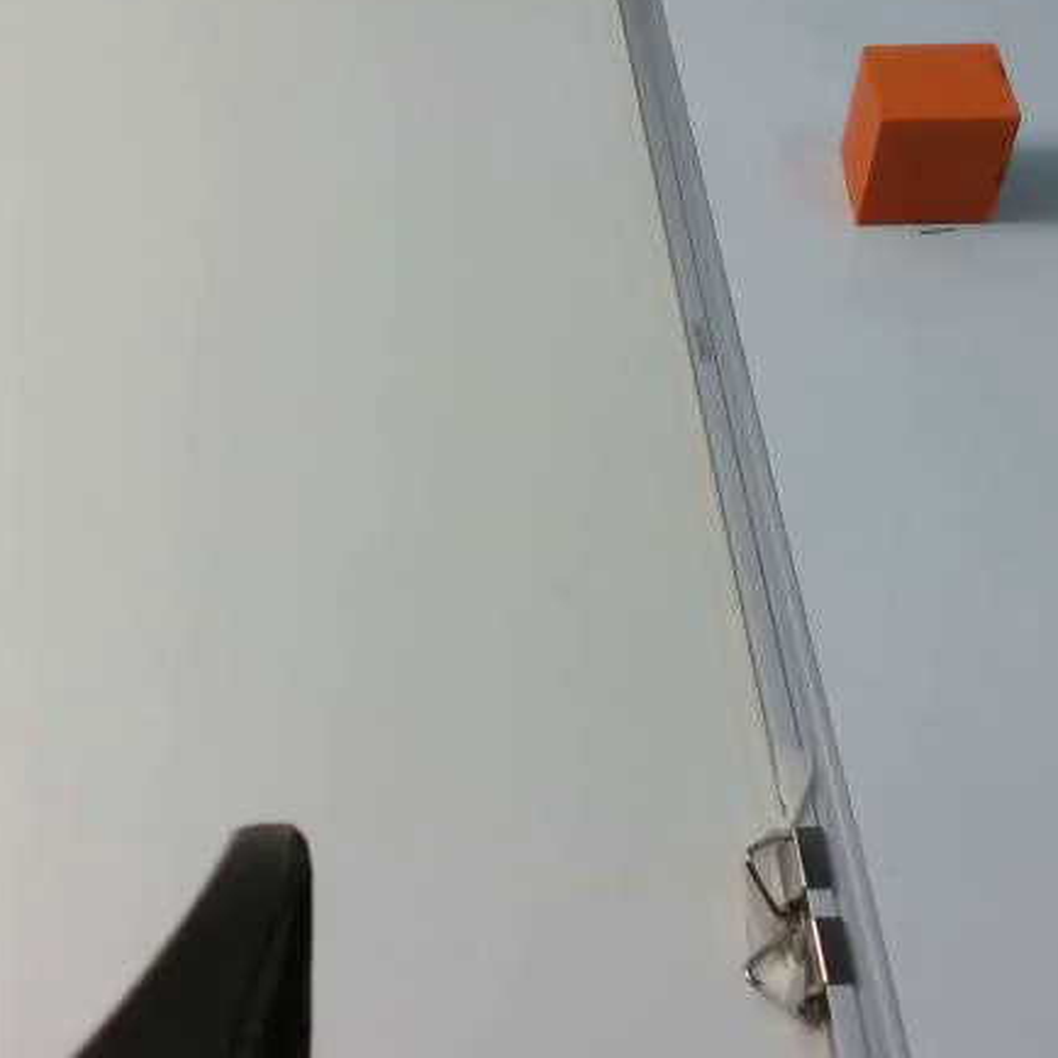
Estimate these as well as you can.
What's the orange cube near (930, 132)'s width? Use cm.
6.3 cm.

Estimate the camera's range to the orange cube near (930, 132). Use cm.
55.4 cm.

